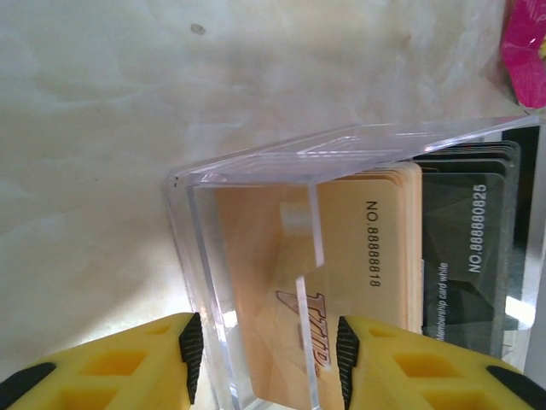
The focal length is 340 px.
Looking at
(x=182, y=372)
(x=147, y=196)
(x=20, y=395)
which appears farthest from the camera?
(x=147, y=196)

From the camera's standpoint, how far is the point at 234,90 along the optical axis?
4.47 inches

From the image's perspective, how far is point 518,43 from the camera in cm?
23.8

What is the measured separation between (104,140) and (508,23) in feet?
0.947

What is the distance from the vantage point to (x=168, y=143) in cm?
10.3

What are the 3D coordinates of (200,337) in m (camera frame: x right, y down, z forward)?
(-0.019, 0.036, 0.092)

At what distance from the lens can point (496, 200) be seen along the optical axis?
92 mm

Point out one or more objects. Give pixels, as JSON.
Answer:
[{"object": "clear box", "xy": [281, 162]}]

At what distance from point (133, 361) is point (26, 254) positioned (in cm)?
4.1

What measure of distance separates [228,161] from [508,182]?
0.276ft

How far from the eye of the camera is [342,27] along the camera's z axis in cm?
14.1

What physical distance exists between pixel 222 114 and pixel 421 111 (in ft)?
0.429

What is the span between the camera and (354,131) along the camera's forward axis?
0.499 feet

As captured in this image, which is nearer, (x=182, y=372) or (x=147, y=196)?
(x=182, y=372)

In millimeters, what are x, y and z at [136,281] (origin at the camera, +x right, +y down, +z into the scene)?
(-40, 23, 103)

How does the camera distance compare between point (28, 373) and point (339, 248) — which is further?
point (339, 248)

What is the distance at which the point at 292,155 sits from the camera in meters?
0.114

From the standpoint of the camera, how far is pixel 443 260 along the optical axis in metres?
0.100
